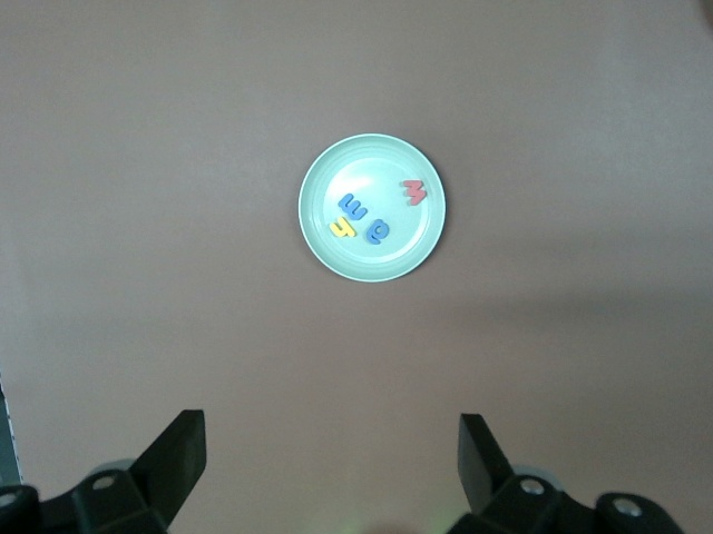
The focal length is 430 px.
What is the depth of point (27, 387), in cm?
72.8
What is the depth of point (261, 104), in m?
0.601
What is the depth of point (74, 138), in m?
0.642
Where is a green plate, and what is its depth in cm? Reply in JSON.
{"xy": [373, 155], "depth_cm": 58.5}
